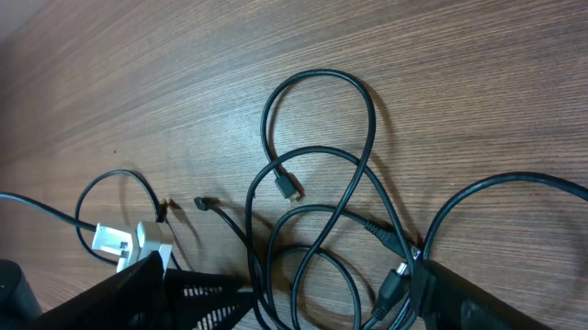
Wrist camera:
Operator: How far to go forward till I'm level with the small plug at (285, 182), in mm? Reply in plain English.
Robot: 177 mm from the fingertips.
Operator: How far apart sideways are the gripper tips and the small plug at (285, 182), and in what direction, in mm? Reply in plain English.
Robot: Probably 7 mm to the left.
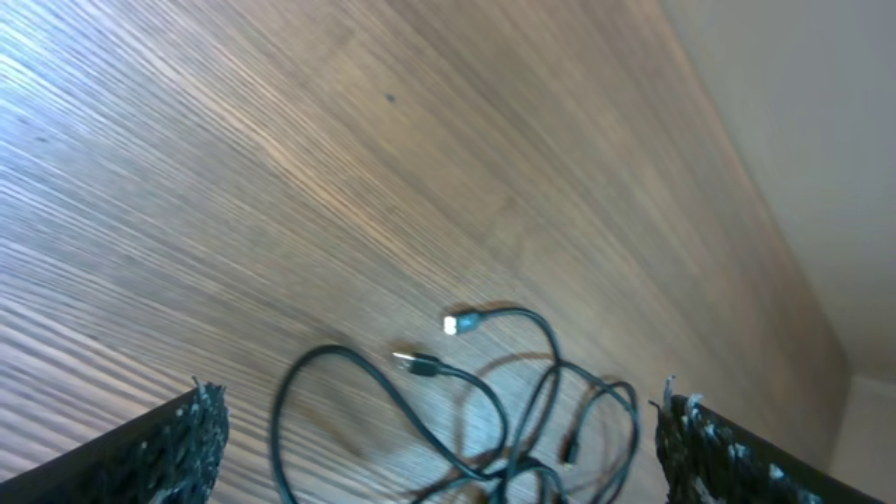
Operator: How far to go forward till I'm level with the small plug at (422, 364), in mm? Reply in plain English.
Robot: 186 mm from the fingertips.
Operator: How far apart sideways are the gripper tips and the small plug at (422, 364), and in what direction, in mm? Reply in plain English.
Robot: Probably 19 mm to the left.
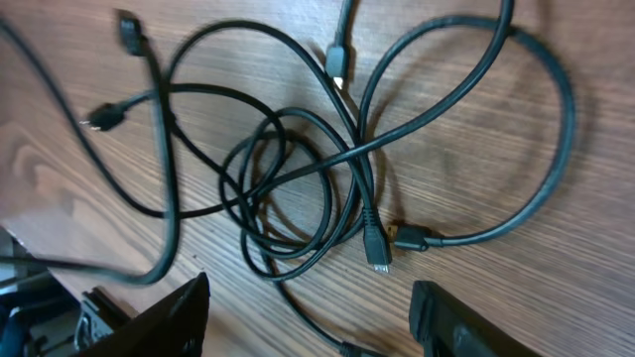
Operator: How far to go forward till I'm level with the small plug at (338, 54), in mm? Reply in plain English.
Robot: 146 mm from the fingertips.
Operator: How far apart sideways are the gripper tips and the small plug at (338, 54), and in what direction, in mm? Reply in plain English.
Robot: Probably 15 mm to the right.
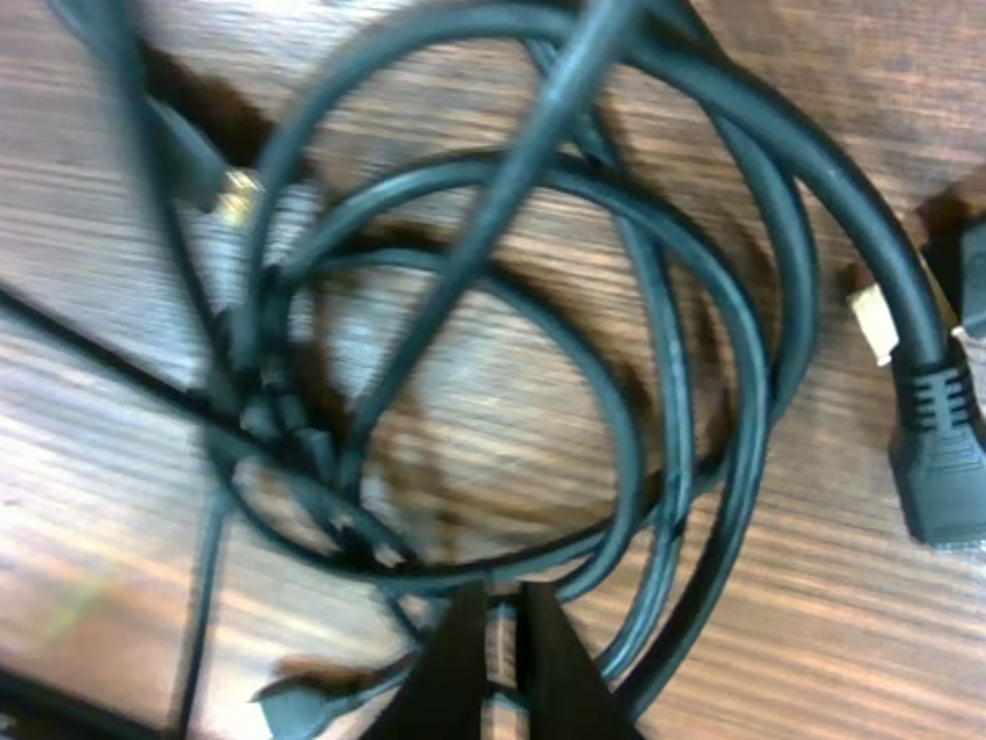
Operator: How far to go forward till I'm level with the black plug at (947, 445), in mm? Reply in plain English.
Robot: 10 mm from the fingertips.
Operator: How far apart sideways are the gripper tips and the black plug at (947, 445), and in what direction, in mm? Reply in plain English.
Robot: Probably 63 mm to the right.
